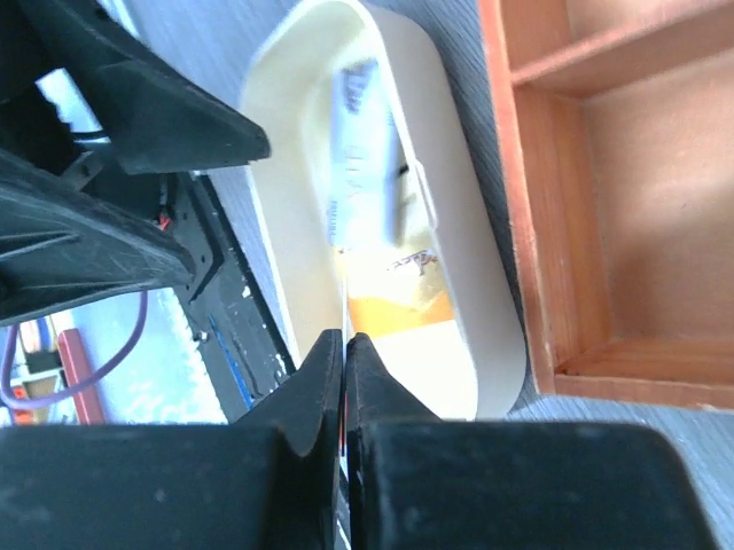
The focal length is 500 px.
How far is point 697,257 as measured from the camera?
0.15 m

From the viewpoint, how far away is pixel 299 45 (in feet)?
0.73

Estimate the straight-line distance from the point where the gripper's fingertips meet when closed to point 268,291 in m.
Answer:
0.19

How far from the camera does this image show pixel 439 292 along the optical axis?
0.704 feet

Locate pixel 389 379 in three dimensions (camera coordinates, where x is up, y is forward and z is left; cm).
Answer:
(-2.2, 10.2, -0.5)

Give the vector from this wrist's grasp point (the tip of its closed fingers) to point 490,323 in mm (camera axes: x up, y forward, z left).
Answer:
(3, 27, -51)

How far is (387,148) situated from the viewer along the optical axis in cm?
22.9

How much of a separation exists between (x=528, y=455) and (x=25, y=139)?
8.93 inches

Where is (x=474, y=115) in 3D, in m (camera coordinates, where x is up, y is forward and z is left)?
(0.064, 0.201, -0.043)

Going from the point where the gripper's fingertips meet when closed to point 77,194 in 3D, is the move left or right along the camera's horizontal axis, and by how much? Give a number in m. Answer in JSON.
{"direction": "left", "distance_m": 0.077}

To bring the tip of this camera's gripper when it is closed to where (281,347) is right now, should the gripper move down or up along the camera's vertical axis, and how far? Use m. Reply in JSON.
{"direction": "down", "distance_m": 0.029}

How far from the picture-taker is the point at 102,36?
18.2 cm

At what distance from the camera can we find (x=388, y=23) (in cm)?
18.1

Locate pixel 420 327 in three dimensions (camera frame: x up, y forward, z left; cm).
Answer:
(-2.4, 22.6, -2.4)

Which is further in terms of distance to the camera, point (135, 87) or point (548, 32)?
point (135, 87)

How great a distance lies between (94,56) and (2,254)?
8.8 cm

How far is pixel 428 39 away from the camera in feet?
0.65

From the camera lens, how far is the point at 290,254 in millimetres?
249

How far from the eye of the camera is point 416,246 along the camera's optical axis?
0.723 ft

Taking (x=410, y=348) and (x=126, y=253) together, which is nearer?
(x=126, y=253)

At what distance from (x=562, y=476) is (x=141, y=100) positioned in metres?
0.21

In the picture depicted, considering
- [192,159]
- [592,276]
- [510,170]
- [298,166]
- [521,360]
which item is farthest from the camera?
[298,166]

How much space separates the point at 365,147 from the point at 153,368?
370 mm

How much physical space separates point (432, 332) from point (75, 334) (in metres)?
0.64

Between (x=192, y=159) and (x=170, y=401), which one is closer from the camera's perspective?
(x=192, y=159)

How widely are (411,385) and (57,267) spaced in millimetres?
156

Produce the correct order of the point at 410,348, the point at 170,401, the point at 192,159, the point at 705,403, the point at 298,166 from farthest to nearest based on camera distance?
1. the point at 170,401
2. the point at 298,166
3. the point at 410,348
4. the point at 192,159
5. the point at 705,403
